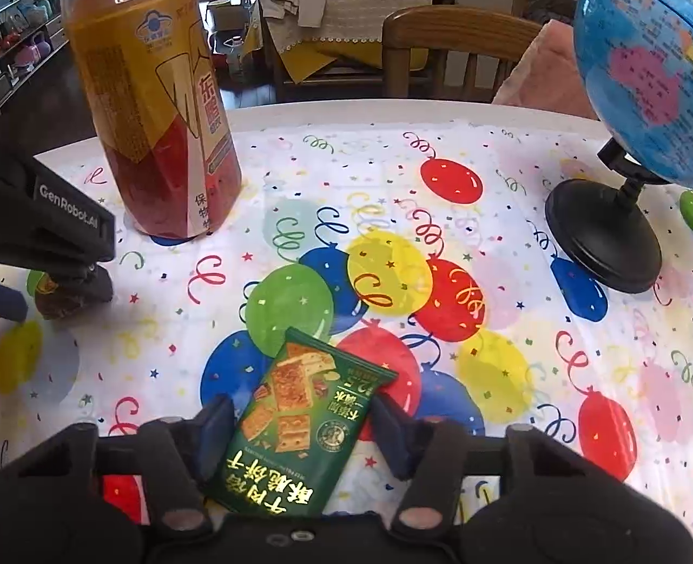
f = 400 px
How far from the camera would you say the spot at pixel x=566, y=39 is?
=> I'd say 469 millimetres.
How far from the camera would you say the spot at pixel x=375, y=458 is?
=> I'd say 151 millimetres.
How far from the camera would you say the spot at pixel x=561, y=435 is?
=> I'd say 156 millimetres.
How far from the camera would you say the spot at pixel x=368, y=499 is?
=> I'd say 141 millimetres.
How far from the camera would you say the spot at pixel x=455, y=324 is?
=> I'd say 191 millimetres.
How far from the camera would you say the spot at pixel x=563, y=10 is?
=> I'd say 2183 millimetres.
